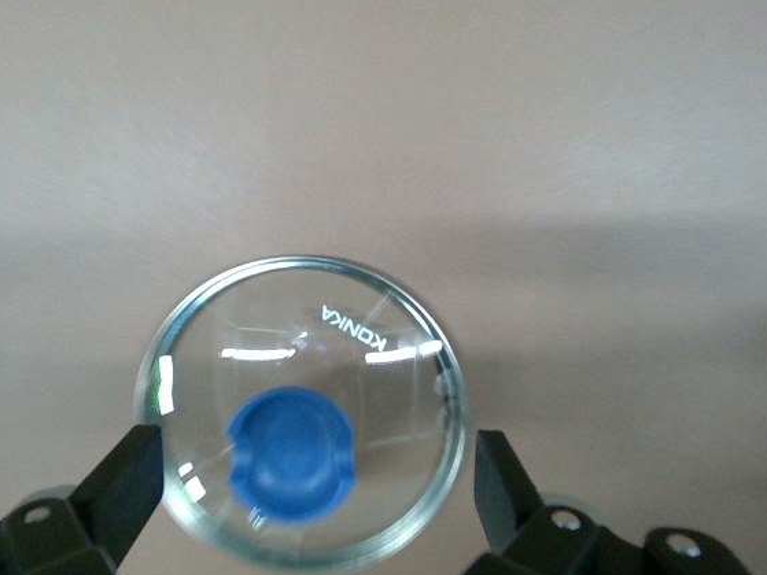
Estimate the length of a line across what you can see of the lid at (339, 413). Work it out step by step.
True span ~ 17.6 cm
Edges: (139, 413), (465, 413)
Apparent span = 465 - 139 = 326 px
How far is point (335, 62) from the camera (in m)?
0.27
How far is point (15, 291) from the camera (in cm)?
28.4
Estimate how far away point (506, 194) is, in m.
0.27
